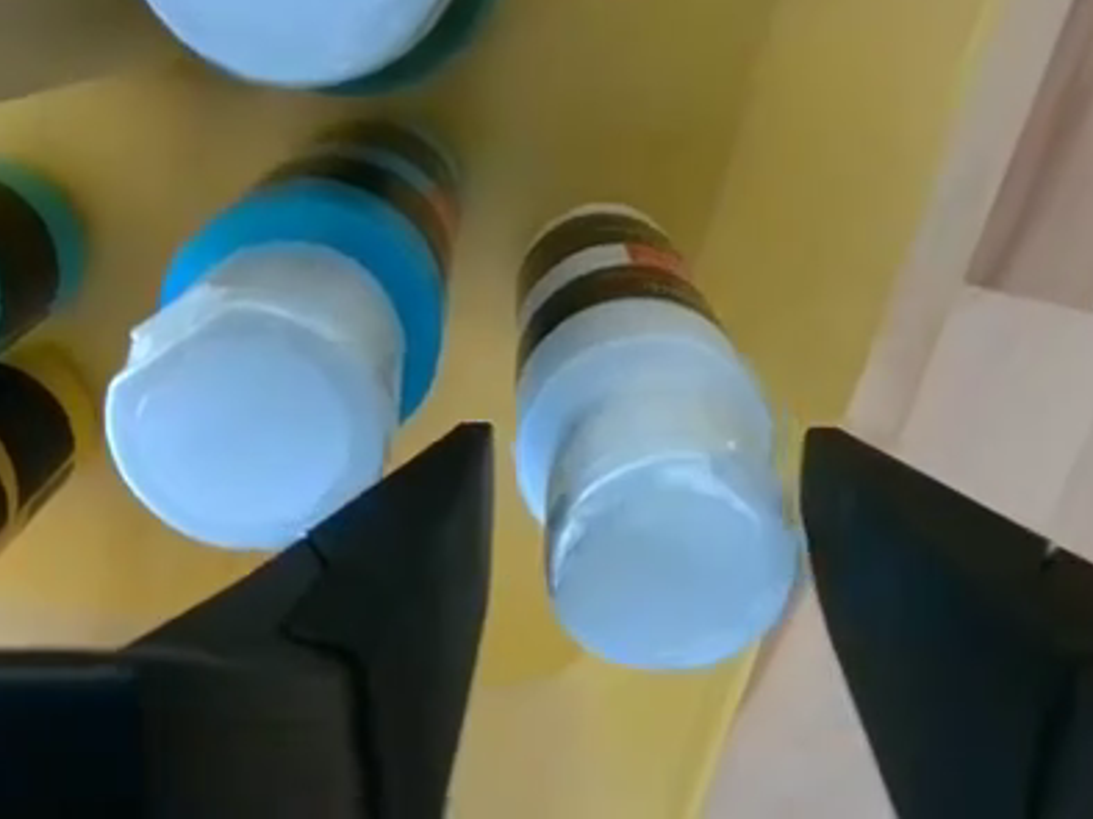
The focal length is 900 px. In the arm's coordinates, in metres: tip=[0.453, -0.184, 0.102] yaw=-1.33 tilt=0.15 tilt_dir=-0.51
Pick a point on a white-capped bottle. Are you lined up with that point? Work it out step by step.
White-capped bottle: pixel (642, 487)
Spot straight below the gripper: (649, 483)
Gap right in the picture ≈ -0.005 m
Gap up in the picture ≈ 0.008 m
Picture right, in the arm's axes = (cos(yaw), sin(yaw)) = (cos(-1.33), sin(-1.33)) = (0.238, -0.971)
Picture up, in the arm's axes = (-sin(yaw), cos(yaw)) = (0.971, 0.238)
Move = gap right * picture right + gap up * picture up = -0.005 * (0.238, -0.971) + 0.008 * (0.971, 0.238) = (0.007, 0.007) m
Target = tip + move = (0.453, -0.184) + (0.007, 0.007) = (0.460, -0.177) m
Length of the move = sqrt(0.007^2 + 0.007^2) = 0.010 m
Lined up (within 0.02 m)? 0.010 < 0.02, so yes
